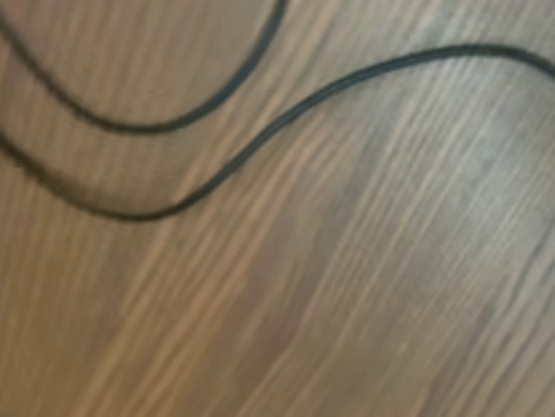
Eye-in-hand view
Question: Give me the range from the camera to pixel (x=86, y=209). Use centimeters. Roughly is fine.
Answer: about 42 cm

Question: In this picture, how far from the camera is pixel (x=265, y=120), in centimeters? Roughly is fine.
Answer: about 39 cm

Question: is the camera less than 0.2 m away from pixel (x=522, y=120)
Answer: no

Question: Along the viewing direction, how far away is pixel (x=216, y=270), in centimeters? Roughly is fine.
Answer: about 42 cm

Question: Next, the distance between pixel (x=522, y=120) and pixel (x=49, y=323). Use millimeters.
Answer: about 290 mm

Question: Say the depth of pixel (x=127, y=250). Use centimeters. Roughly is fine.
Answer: about 44 cm

